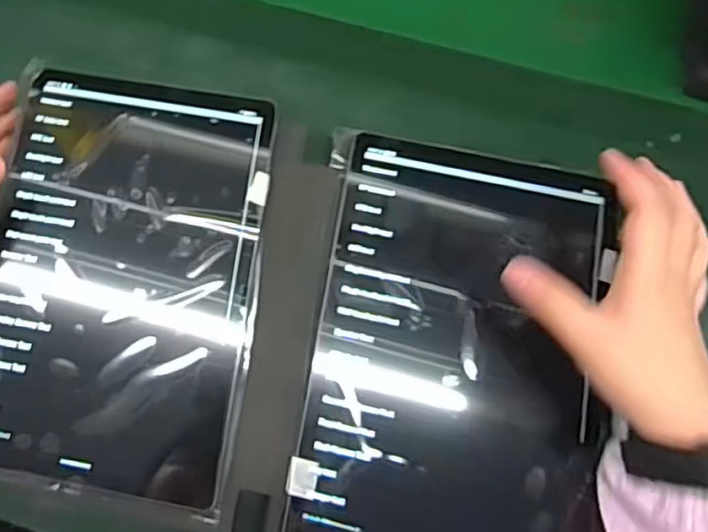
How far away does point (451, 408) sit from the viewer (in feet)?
1.37

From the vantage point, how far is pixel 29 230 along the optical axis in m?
0.38

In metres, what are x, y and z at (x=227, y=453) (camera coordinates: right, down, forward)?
(-0.077, 0.109, 0.389)

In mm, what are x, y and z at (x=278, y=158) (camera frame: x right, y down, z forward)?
(-51, -71, 424)

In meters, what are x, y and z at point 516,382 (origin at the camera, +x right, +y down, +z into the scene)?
(0.088, 0.066, 0.430)

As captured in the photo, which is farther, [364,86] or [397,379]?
[364,86]

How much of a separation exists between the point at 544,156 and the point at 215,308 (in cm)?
24.6

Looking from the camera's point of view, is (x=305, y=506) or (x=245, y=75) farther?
(x=245, y=75)

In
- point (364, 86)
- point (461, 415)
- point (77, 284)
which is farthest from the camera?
point (364, 86)

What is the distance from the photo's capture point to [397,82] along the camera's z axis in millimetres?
470

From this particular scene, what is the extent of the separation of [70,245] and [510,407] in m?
0.28

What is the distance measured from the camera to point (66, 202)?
0.39 meters

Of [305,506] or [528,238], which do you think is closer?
[305,506]

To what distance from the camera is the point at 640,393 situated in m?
0.39

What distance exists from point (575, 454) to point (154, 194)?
0.948 feet

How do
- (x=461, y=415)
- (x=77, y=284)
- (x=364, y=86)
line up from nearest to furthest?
1. (x=77, y=284)
2. (x=461, y=415)
3. (x=364, y=86)

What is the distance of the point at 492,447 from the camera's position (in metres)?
0.42

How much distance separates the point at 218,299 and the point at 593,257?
23.4cm

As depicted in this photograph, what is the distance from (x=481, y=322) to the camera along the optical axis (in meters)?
0.43

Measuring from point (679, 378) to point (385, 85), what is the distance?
0.789 feet

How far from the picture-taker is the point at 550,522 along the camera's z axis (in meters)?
0.42

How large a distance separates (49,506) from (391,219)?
26.8cm

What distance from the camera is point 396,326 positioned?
0.42 m
